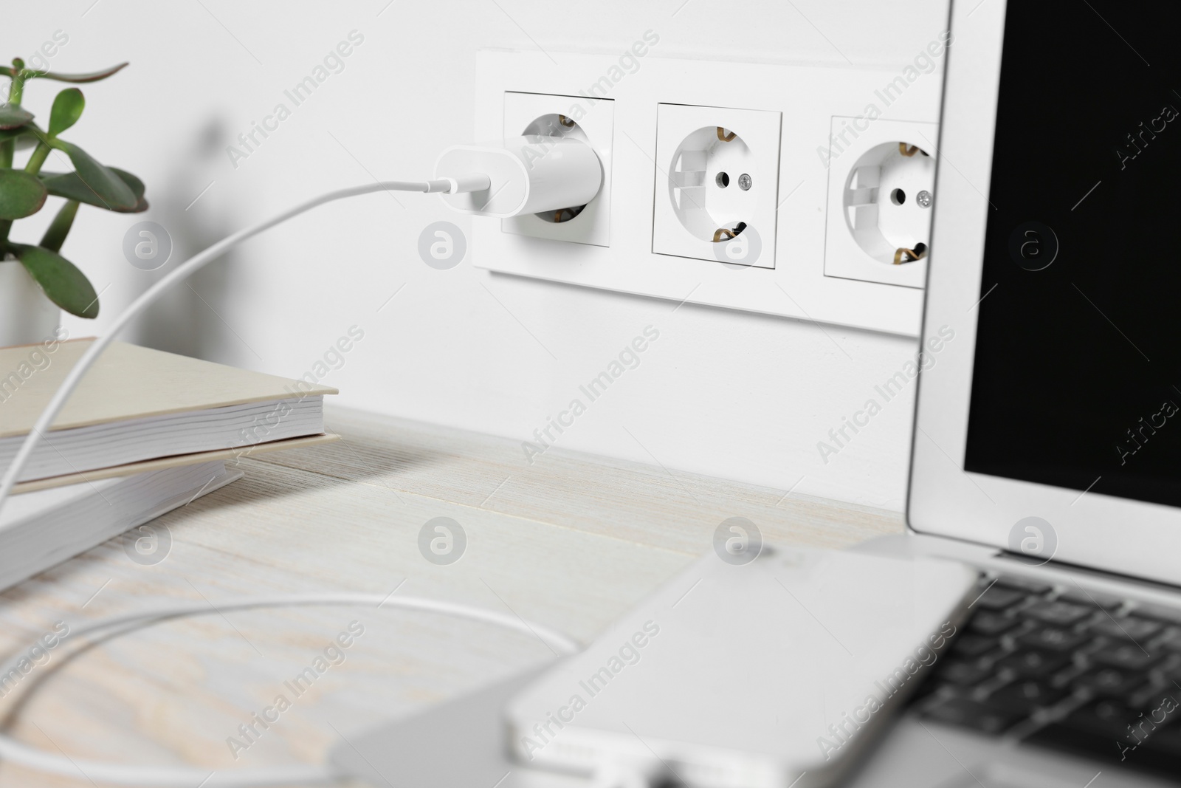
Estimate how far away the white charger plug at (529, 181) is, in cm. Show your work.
Endpoints: (441, 198), (603, 174)
True size ≈ 6.2 cm
Size in the image = √((603 - 441)² + (198 - 174)²) = 164 px
Focal length ≈ 2980 px
Depth = focal length × true size / size in the image = 2980 × 6.2 / 164 = 112.7 cm
